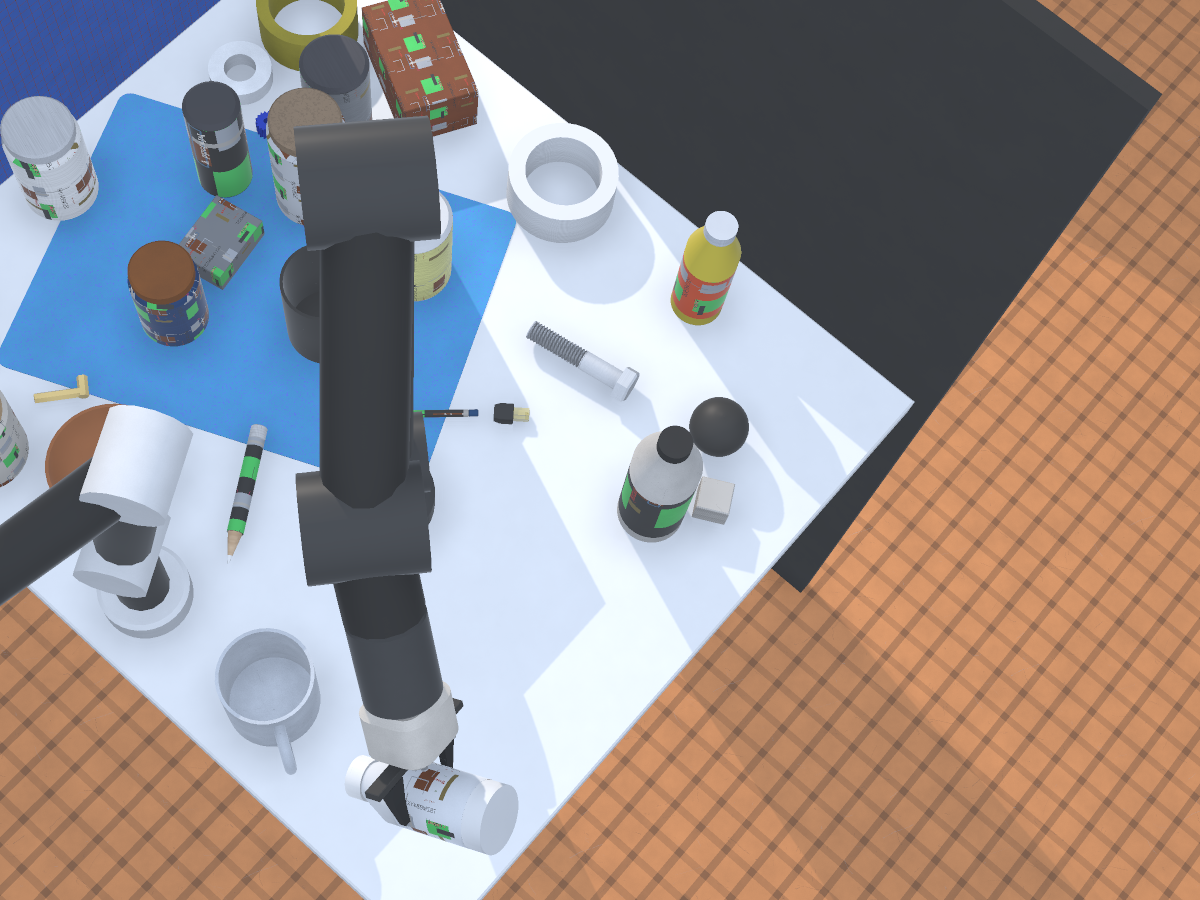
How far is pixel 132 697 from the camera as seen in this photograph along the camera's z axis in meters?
2.489

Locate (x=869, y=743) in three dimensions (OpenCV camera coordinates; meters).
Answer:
(0.393, 0.428, 2.565)

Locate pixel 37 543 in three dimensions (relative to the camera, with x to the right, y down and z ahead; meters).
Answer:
(-0.399, 0.066, 1.249)

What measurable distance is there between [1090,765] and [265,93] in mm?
1565

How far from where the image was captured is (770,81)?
1.702m

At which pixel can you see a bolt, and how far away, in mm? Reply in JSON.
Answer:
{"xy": [585, 361], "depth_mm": 1682}

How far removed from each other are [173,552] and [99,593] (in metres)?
0.073

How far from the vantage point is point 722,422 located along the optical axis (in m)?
1.639

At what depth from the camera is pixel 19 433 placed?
5.190 ft

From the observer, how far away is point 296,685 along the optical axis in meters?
1.567

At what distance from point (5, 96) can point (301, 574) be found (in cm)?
75.4

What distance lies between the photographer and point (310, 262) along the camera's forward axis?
1.642m

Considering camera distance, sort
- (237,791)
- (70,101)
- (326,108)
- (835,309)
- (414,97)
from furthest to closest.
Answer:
1. (237,791)
2. (70,101)
3. (835,309)
4. (414,97)
5. (326,108)

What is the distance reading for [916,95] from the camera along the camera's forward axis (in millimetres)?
1560

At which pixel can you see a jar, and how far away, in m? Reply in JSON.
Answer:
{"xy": [167, 293], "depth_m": 1.578}

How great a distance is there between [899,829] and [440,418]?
46.47 inches

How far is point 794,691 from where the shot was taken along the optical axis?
101.66 inches

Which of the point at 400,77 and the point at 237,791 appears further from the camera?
the point at 237,791

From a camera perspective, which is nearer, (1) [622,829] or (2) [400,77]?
(2) [400,77]
